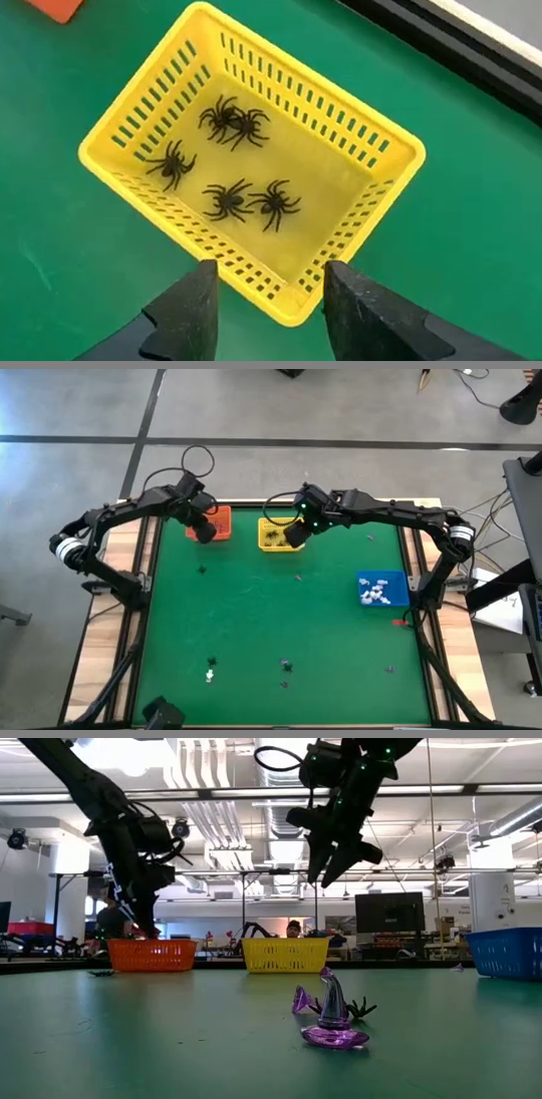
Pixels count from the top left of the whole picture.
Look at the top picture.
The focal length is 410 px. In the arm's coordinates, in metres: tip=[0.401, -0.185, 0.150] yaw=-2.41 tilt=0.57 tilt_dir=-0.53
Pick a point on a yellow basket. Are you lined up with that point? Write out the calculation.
Yellow basket: at (391, 150)
Spot straight below the gripper: (304, 286)
Error right in the picture ≈ 0.048 m
Error up in the picture ≈ 0.071 m
Picture right, in the arm's axes = (cos(yaw), sin(yaw)) = (cos(-2.41), sin(-2.41)) = (-0.744, -0.668)
Picture up, in the arm's axes = (-sin(yaw), cos(yaw)) = (0.668, -0.744)
Move = error right × picture right + error up × picture up = 0.048 × (-0.744, -0.668) + 0.071 × (0.668, -0.744) = (0.012, -0.085) m
Goal = tip + move = (0.401, -0.185) + (0.012, -0.085) = (0.413, -0.270) m
Distance to move = √(0.012² + (-0.085)²) = 0.086 m
Lined up (within 0.02 m)? 0.086 ≥ 0.02, so no
